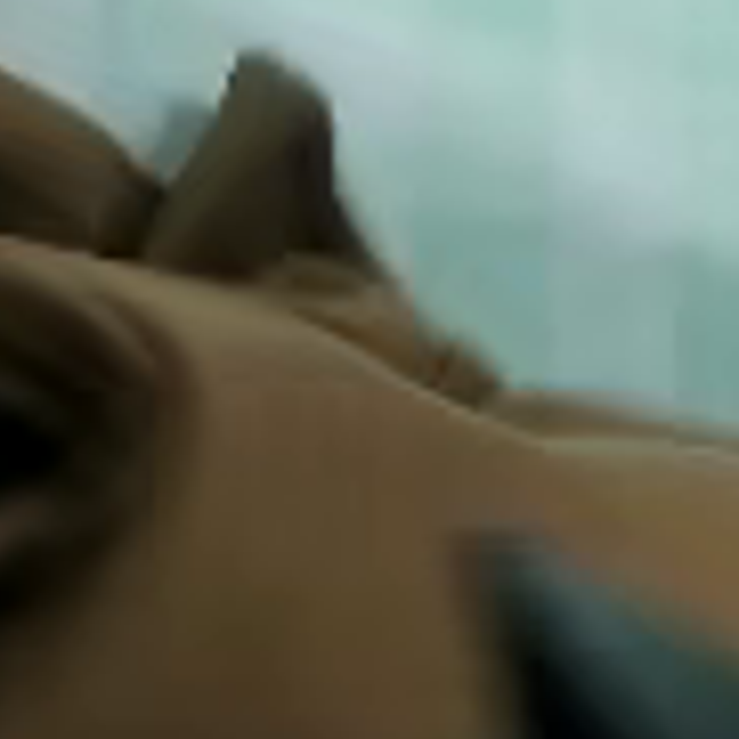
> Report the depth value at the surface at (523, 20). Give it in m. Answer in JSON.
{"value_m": 0.434}
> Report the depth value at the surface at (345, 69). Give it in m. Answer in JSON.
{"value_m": 0.403}
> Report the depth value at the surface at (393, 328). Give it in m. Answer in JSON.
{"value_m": 0.398}
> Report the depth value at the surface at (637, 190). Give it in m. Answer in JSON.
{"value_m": 0.453}
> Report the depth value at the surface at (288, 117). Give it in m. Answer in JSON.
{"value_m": 0.385}
